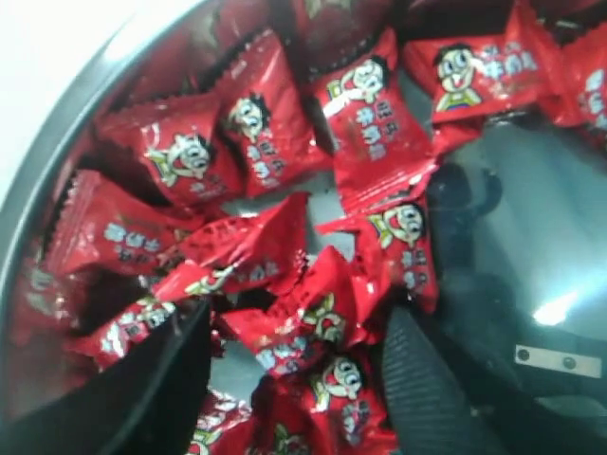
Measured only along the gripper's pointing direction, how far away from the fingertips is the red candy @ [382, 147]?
1.3 cm
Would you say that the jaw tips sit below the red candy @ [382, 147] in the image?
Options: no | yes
yes
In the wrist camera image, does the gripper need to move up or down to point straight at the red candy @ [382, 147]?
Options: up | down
up
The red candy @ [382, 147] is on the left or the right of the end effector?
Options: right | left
right
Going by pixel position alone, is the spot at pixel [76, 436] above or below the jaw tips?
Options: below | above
below
